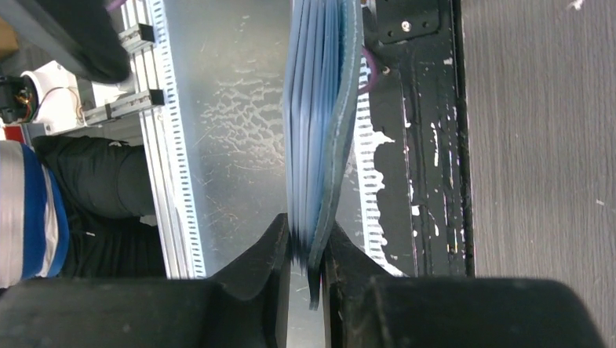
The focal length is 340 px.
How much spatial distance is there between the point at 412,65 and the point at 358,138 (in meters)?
0.110

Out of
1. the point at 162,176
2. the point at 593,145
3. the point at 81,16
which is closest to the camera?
the point at 81,16

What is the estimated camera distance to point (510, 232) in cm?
36.8

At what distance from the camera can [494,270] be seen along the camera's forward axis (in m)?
0.383

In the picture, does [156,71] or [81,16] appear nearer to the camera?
[81,16]

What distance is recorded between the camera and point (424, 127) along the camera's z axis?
399 millimetres

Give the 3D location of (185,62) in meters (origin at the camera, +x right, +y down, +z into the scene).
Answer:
(-0.212, -0.194, 0.591)

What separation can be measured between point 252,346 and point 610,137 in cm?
39.3

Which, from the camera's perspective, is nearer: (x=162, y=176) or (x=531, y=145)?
(x=531, y=145)

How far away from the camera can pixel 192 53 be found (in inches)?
22.79

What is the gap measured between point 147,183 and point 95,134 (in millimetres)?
225

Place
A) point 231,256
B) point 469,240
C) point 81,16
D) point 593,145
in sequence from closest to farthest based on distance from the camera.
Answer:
point 81,16
point 593,145
point 469,240
point 231,256

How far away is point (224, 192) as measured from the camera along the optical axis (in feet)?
1.943

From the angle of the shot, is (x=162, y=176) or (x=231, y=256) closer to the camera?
(x=231, y=256)

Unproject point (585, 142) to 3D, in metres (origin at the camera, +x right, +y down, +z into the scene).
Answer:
(0.269, -0.031, 0.322)

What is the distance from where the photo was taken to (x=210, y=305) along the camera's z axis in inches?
1.55

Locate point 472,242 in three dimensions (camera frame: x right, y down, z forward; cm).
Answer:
(19.2, 8.0, 39.1)

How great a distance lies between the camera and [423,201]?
413 mm

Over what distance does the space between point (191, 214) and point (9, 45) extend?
3.057 metres

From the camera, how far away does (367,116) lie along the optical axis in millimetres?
433

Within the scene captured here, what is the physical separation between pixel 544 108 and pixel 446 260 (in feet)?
0.652

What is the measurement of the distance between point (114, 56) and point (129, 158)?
797mm

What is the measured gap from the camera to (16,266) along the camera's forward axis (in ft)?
2.523
